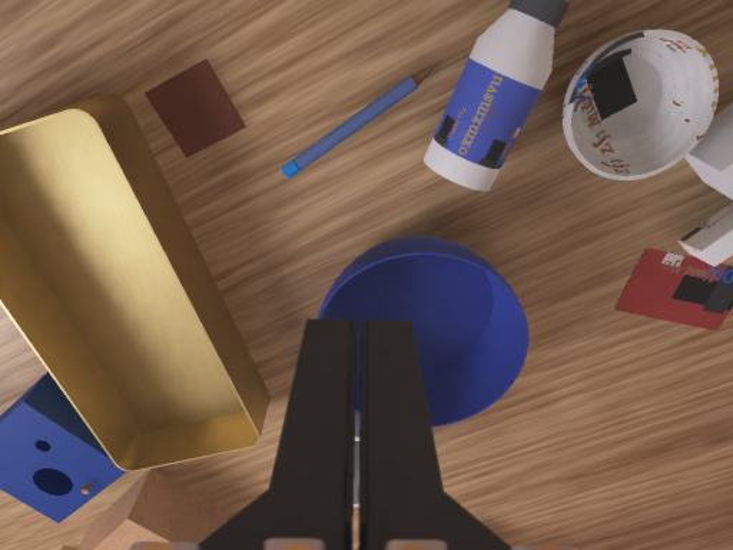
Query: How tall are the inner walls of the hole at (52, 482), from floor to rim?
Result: 2 cm
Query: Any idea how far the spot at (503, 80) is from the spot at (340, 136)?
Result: 11 cm
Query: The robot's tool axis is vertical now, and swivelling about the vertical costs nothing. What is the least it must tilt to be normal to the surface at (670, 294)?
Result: 0 degrees
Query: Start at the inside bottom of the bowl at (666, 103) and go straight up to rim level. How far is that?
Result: 3 cm
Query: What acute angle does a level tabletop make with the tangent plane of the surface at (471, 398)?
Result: 83 degrees
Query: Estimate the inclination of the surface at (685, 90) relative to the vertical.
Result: 35 degrees
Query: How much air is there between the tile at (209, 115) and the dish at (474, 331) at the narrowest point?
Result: 11 cm
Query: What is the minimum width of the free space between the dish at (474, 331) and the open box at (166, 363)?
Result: 7 cm
